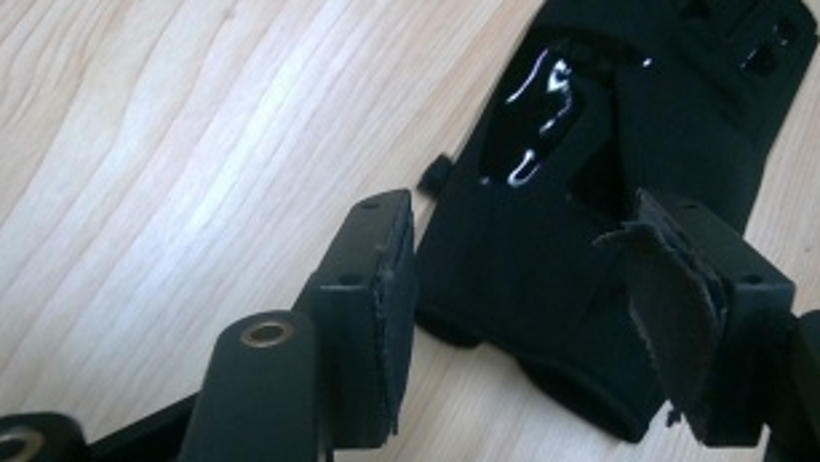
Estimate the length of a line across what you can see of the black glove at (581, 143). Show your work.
Actual span ~ 9.2 cm
Endpoints: (490, 101), (744, 219)
Span in the image = sqrt((744 - 490)**2 + (219 - 101)**2) = 280 px
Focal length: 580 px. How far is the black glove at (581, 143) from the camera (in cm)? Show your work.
Distance = focal length * actual span / span in the image = 580 * 9.2 / 280 = 19.1 cm
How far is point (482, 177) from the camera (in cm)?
17.8
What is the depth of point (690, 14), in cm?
21.1
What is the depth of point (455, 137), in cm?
19.7
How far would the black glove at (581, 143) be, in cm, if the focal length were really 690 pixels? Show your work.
Distance = focal length * actual span / span in the image = 690 * 9.2 / 280 = 22.7 cm
